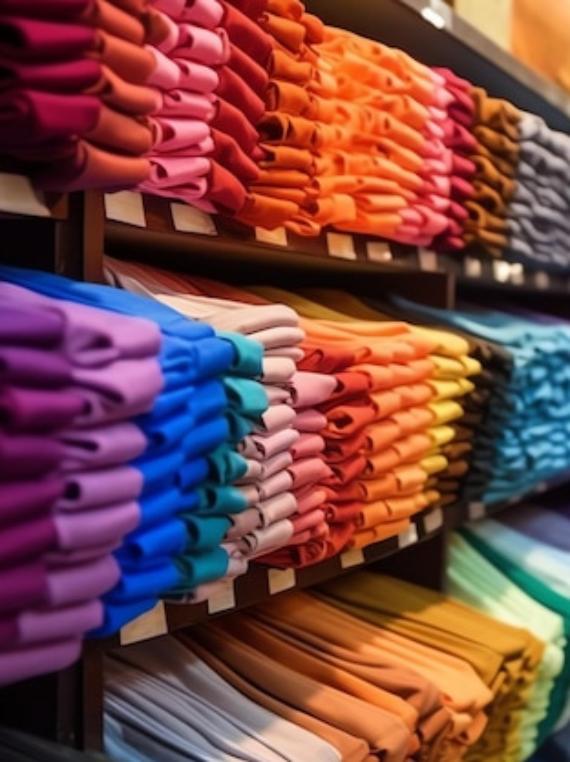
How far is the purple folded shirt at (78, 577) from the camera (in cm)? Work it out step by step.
Edges: (45, 592), (120, 571)
Physical span: about 7.5 cm
Span in pixels = sqrt((120 - 45)^2 + (592 - 571)^2) = 78 px
Focal length: about 1060 px
Distance from the camera = focal length * physical span / span in pixels = 1060 * 7.5 / 78 = 101.9 cm
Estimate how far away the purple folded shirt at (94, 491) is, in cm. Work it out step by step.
Edges: (57, 501), (142, 487)
Physical span: about 8.3 cm
Span in pixels = sqrt((142 - 57)^2 + (501 - 487)^2) = 86 px
Distance from the camera = focal length * physical span / span in pixels = 1060 * 8.3 / 86 = 102.3 cm
